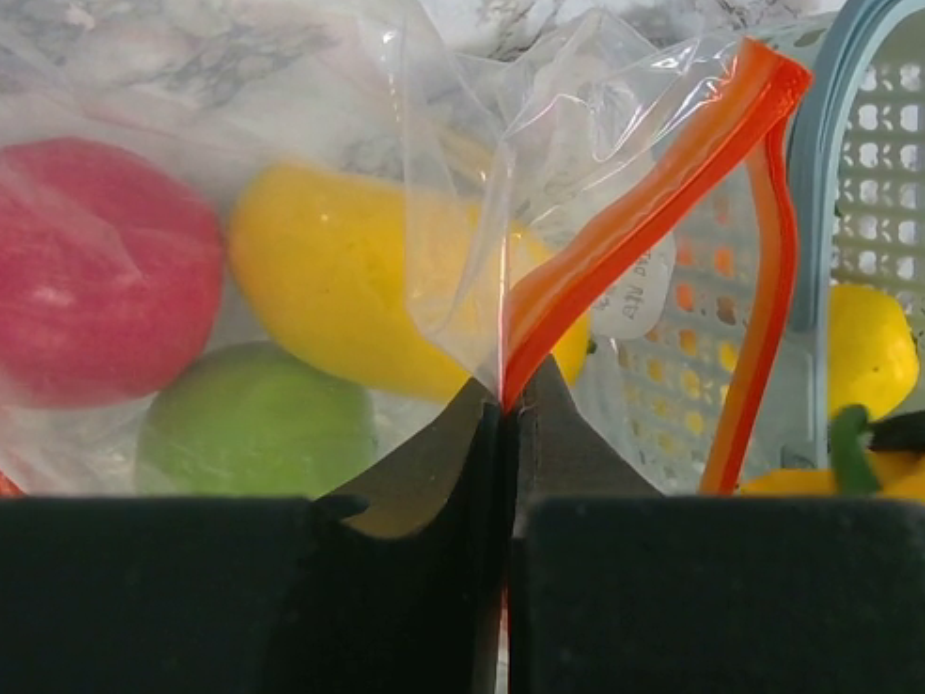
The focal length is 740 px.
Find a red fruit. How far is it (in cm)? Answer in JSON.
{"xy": [83, 260], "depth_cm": 19.9}
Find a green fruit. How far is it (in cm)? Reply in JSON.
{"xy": [250, 424], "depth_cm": 22.0}
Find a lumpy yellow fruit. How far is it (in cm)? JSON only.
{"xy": [316, 237], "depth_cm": 21.7}
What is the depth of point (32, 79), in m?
0.237
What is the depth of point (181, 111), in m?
0.269
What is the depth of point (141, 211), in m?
0.214
